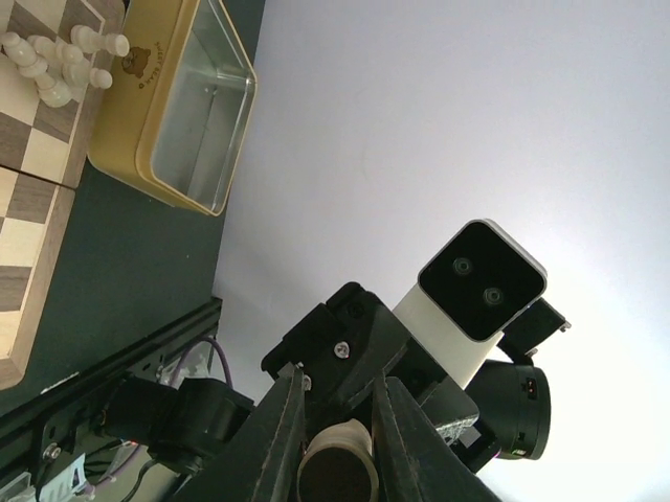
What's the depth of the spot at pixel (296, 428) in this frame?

6.7 cm

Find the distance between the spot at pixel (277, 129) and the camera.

69.2 cm

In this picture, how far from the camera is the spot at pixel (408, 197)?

69.0 cm

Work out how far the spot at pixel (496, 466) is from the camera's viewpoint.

74.4 cm

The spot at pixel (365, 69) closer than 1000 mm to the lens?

yes

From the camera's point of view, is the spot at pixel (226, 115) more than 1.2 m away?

no

